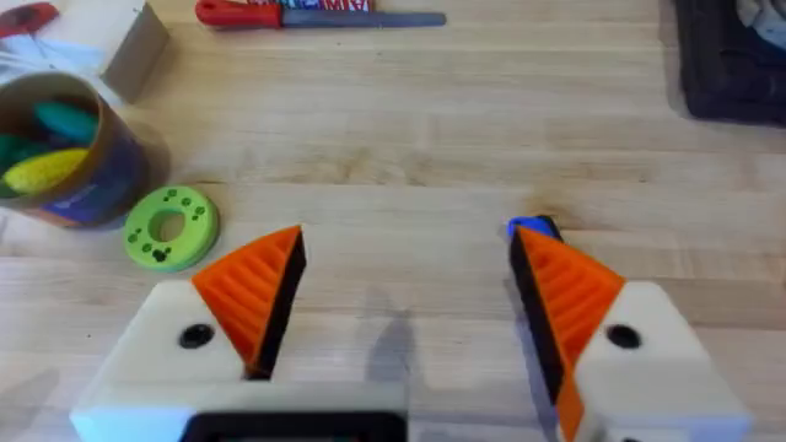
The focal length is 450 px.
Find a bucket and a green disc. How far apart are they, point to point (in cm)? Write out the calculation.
Bucket: at (93, 195), depth: about 42.0 cm
Green disc: at (170, 255), depth: about 43.6 cm
Offset across the image: about 8.6 cm
Depth offset = 43.6 - 42.0 = 1.6 cm
Distance = sqrt(offset across the image^2 + depth offset^2) = sqrt(8.6^2 + 1.6^2) = 8.7 cm
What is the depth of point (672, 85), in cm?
50.9
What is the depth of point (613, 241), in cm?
44.2
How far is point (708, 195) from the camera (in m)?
0.455
